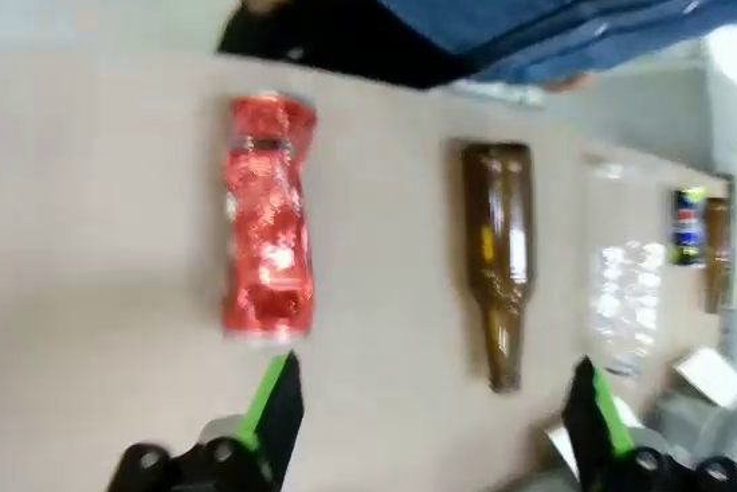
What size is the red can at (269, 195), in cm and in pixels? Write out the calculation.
Physical size ≈ 12.8 cm
Endpoints: (268, 340), (271, 93)
Size in the image = √((271 − 268)² + (340 − 93)²) = 247 px
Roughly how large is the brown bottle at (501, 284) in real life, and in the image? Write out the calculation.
Physical size ≈ 19.2 cm
Endpoints: (496, 145), (505, 392)
Size in the image = √((505 − 496)² + (392 − 145)²) = 247 px
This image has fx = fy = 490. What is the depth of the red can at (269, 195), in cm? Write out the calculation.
Distance from the camera = focal length × physical size ÷ size in the image = 490 × 12.8 ÷ 247 = 25.4 cm
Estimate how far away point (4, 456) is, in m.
0.193
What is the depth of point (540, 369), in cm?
45.2
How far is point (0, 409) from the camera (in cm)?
19.4
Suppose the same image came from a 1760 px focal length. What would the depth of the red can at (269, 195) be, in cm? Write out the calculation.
Distance from the camera = focal length × physical size ÷ size in the image = 1760 × 12.8 ÷ 247 = 91.2 cm
